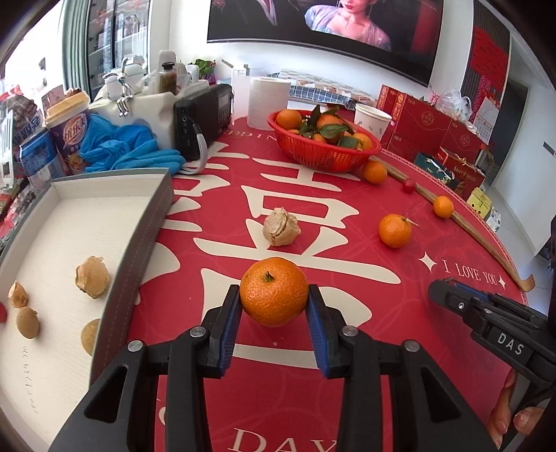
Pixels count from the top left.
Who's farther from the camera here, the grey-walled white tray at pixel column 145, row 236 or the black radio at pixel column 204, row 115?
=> the black radio
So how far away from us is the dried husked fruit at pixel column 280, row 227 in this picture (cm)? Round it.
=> 16 cm
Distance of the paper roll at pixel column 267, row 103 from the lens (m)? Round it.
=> 0.33 m
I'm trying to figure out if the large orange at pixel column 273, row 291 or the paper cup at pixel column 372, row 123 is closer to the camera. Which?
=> the large orange
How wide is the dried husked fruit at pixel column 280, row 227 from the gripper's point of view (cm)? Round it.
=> 3 cm
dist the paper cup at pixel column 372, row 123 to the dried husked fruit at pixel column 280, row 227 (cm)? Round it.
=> 29 cm
